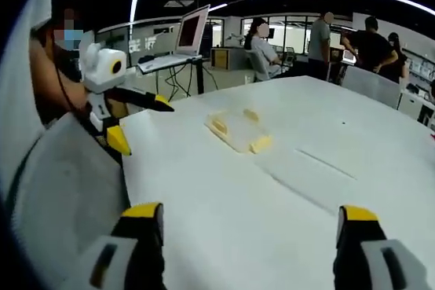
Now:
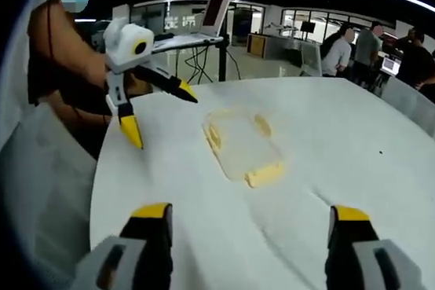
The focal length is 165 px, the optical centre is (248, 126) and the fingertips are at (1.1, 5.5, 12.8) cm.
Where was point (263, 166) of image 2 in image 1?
[259, 139]
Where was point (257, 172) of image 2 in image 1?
[256, 143]
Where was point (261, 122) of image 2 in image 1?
[249, 114]
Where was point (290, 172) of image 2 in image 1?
[278, 141]
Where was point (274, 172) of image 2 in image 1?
[267, 142]
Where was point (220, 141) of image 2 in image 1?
[226, 128]
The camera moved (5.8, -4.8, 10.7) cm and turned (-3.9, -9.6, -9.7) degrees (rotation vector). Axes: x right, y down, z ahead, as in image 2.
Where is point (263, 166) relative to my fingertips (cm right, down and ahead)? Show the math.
In image 1: (259, 139)
Lens distortion: small
Without the rotation = (259, 139) rotated by (3.9, 9.6, 9.7) degrees = (286, 132)
Shift in y = 132 - 166 = -34 px
Pixels from centre = 132 - 126 = 6 px
Depth = (focal length * move down - pixels from centre * move ahead) / shift = (165 * (-4.8) - 6 * 10.7) / (-34) = (-792 - 64.2) / (-34) = -856.2 / (-34) = 25.2 cm
Right of the camera ~ 2.4 cm
Down from the camera ~ 6.3 cm
Offset = (right, down, depth) - fingertips = (2.4, 6.3, 25.2) - (1.1, 5.5, 12.8) = (1.3, 0.8, 12.4) cm
Would the fingertips close on that exact spot? no
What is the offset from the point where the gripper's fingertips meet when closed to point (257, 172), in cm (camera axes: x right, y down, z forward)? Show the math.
In image 1: (256, 143)
Lens distortion: small
Without the rotation = (256, 143) rotated by (3.9, 9.6, 9.7) degrees = (282, 135)
Shift in y = 135 - 172 = -37 px
Pixels from centre = 135 - 126 = 9 px
Depth = (focal length * move down - pixels from centre * move ahead) / shift = (165 * (-4.8) - 9 * 10.7) / (-37) = (-792 - 96.3) / (-37) = -888.3 / (-37) = 24.0 cm
Right of the camera ~ 1.3 cm
Down from the camera ~ 6.9 cm
Offset = (right, down, depth) - fingertips = (1.3, 6.9, 24.0) - (1.1, 5.5, 12.8) = (0.2, 1.4, 11.2) cm
Would the fingertips close on that exact spot? no
